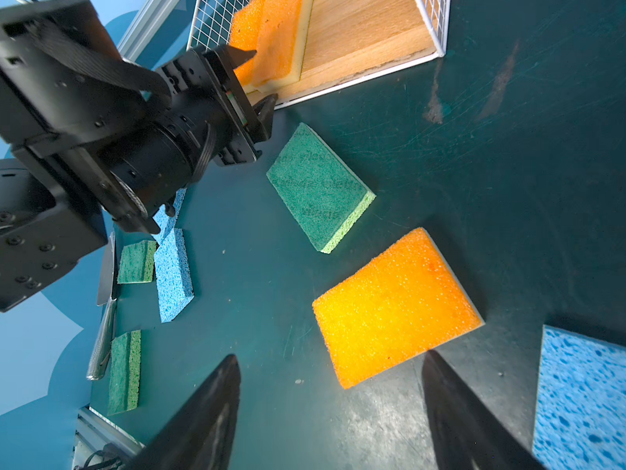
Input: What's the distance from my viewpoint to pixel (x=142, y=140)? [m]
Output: 0.188
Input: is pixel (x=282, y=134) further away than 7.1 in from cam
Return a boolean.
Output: True
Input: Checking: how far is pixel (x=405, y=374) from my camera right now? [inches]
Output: 8.0
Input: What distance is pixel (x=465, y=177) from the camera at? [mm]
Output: 190
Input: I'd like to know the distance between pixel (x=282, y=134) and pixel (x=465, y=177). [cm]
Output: 22.0
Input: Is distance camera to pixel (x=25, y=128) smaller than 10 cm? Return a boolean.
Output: False
